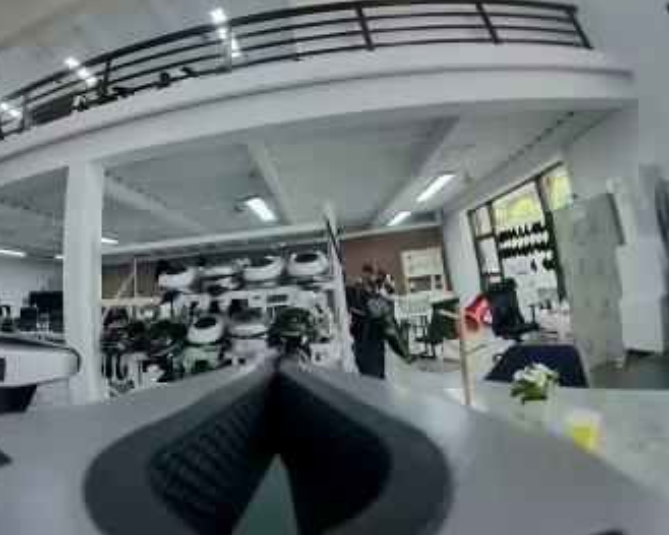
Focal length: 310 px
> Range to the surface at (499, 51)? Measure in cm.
Maybe 207.8 cm.
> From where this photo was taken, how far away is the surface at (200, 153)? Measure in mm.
That's 2907 mm.
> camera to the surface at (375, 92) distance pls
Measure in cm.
Its depth is about 211.0 cm.
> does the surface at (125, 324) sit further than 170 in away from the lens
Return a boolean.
false
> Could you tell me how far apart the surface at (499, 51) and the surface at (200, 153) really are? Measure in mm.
That's roughly 3071 mm.
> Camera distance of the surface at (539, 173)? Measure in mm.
About 4469 mm.
